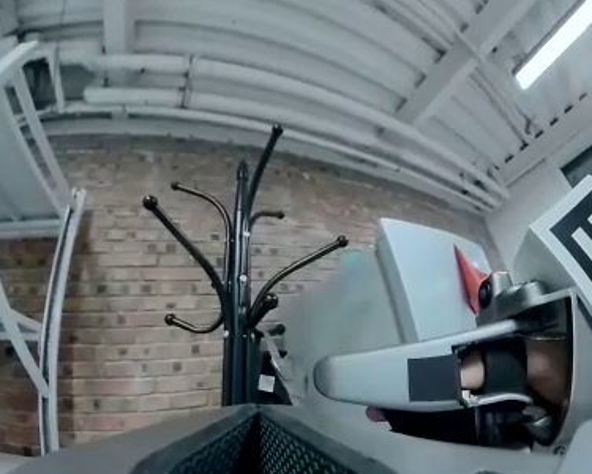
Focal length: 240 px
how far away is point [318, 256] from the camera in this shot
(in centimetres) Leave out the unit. 43.6
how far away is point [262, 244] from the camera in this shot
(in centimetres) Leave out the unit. 108.0
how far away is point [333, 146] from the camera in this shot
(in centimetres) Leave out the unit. 151.4
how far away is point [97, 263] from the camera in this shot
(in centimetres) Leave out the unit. 70.4
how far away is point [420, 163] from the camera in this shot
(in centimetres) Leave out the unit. 183.5
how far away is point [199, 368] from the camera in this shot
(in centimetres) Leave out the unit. 67.9
